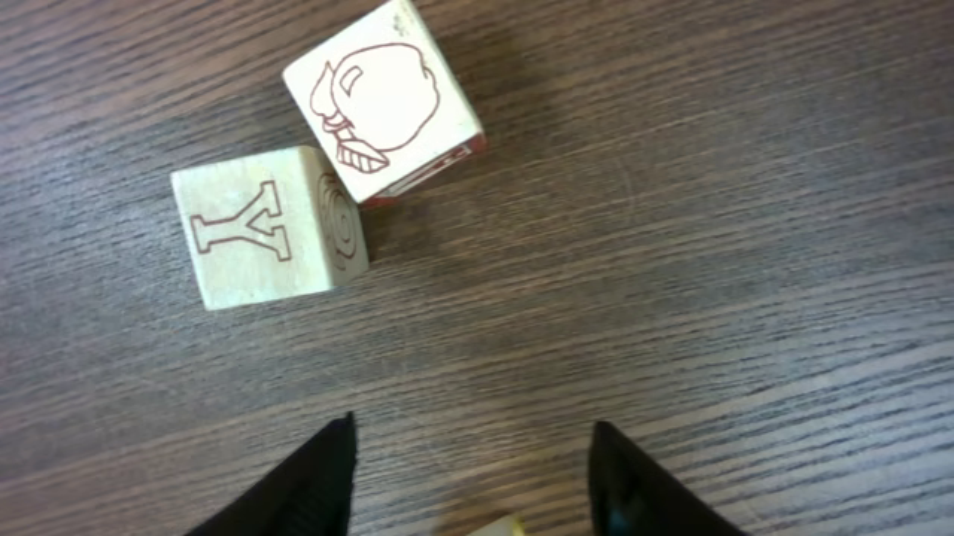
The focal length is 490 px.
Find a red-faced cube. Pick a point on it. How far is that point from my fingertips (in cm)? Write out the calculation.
Where the fingertips would meet: pixel (471, 444), depth ≈ 9.5 cm
Red-faced cube: pixel (373, 84), depth ≈ 9.3 cm
Forward = object depth - fingertip depth = 9.3 - 9.5 = -0.2 cm
Right of the fingertips ≈ -1.9 cm
Down from the fingertips ≈ -7.0 cm
Distance = sqrt(forward^2 + right^2 + down^2) = sqrt((-0.2)^2 + (-1.9)^2 + (-7.0)^2) = 7.3 cm
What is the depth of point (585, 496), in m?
0.137
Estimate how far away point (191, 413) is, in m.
0.139
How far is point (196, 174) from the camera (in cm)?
9.7
